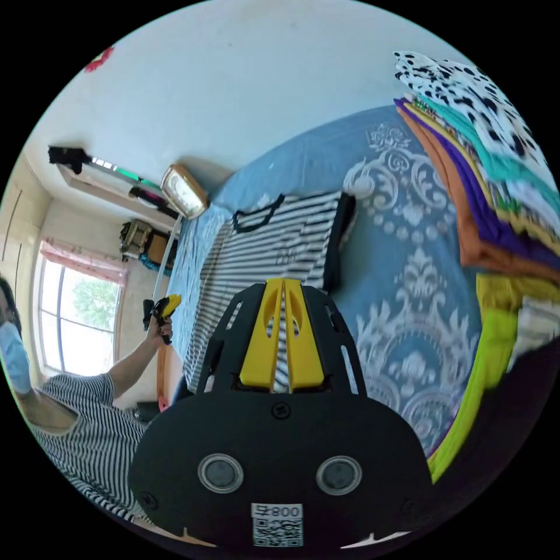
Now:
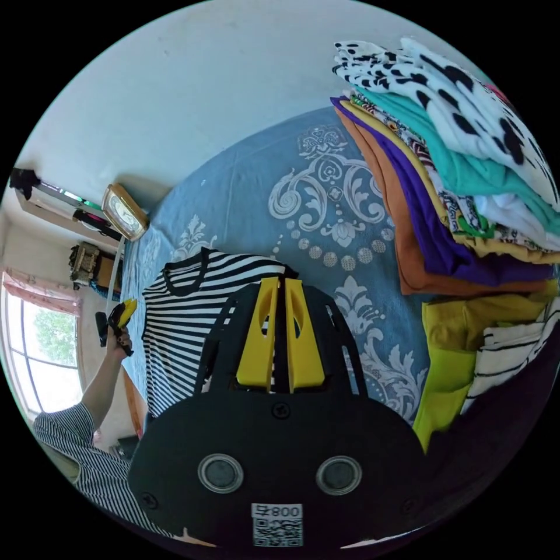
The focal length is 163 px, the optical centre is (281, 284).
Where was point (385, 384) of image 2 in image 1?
[445, 346]
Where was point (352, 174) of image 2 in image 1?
[418, 167]
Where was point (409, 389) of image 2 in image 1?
[464, 353]
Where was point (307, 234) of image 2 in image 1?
[381, 212]
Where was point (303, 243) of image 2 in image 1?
[378, 220]
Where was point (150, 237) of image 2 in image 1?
[211, 215]
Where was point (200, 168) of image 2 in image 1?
[266, 153]
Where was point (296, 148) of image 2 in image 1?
[365, 140]
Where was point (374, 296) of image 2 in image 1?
[439, 266]
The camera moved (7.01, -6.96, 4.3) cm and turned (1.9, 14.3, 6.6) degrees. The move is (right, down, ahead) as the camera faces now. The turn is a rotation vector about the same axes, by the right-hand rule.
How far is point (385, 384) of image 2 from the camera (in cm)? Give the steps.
Same point in image 1: (445, 346)
Lens distortion: too large to triangulate
Estimated depth ~ 18.7 cm
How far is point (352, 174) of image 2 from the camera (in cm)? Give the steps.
Same point in image 1: (418, 167)
Lens distortion: too large to triangulate
Estimated depth ~ 28.0 cm
